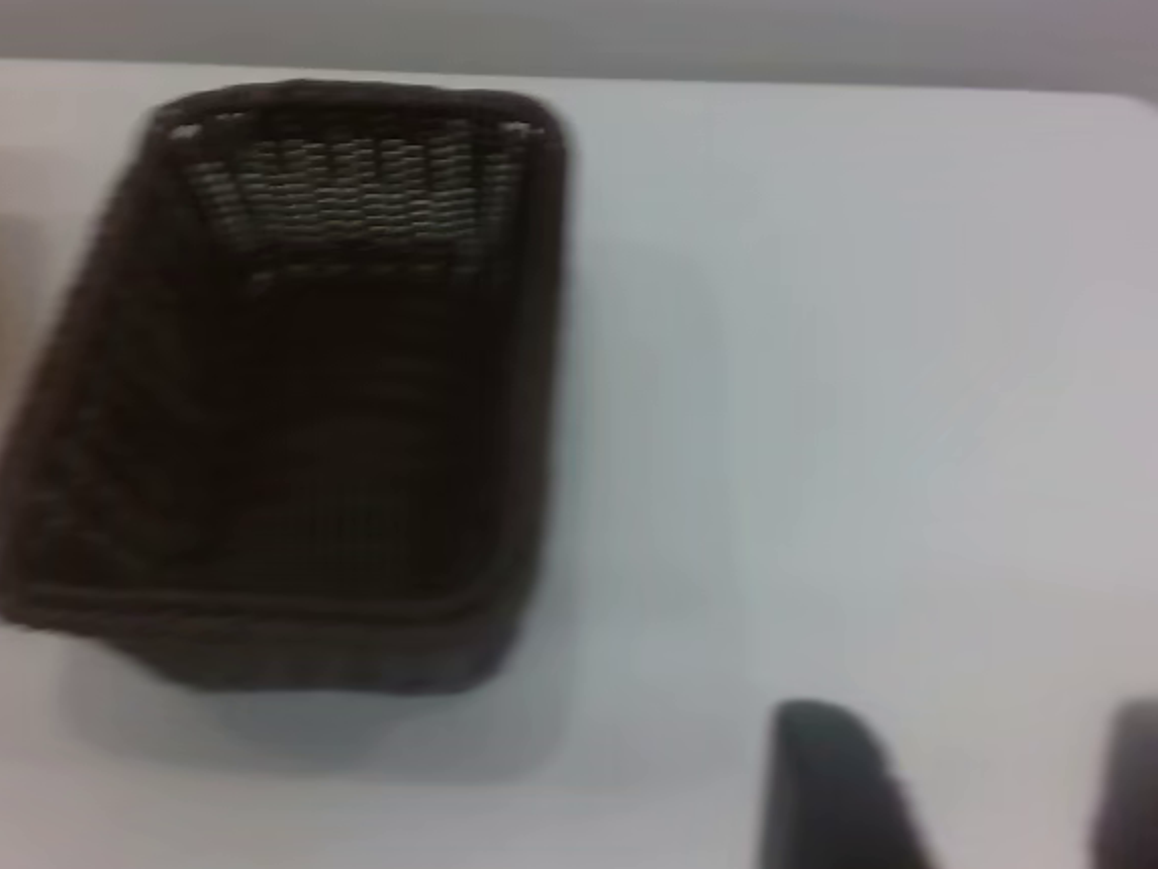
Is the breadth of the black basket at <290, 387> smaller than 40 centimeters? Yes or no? Yes.
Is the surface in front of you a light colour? Yes, the surface is white or pale grey.
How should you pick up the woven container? Grip it firmly by the rim.
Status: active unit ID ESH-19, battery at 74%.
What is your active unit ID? ESH-19
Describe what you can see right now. A dark, empty woven basket sits on the left of a white surface, with two dark gripper fingers showing at the lower right.
